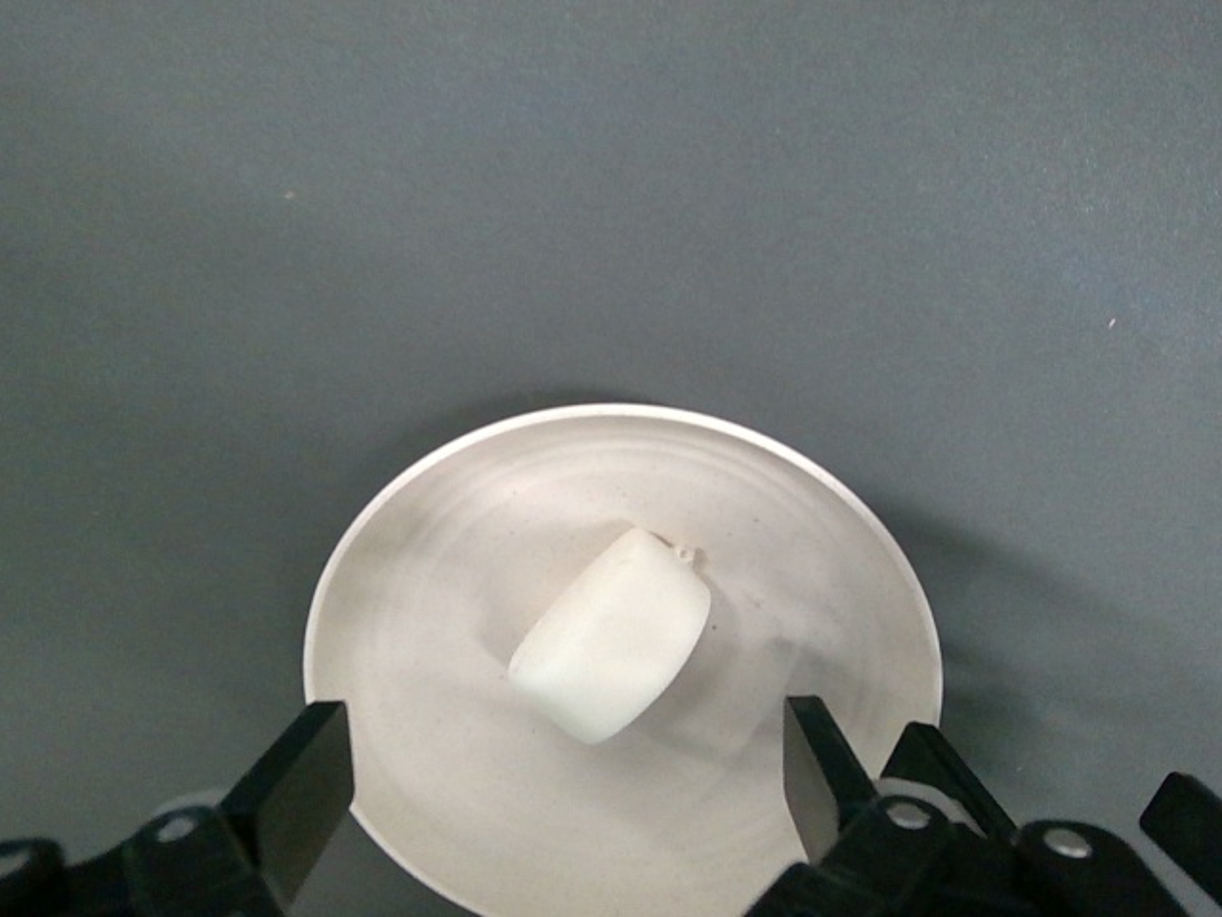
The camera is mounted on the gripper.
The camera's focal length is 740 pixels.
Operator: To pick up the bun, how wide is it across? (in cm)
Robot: 4.2
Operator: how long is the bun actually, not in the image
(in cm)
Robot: 6.7
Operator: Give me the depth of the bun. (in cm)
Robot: 22.0
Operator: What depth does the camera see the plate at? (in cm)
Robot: 23.2
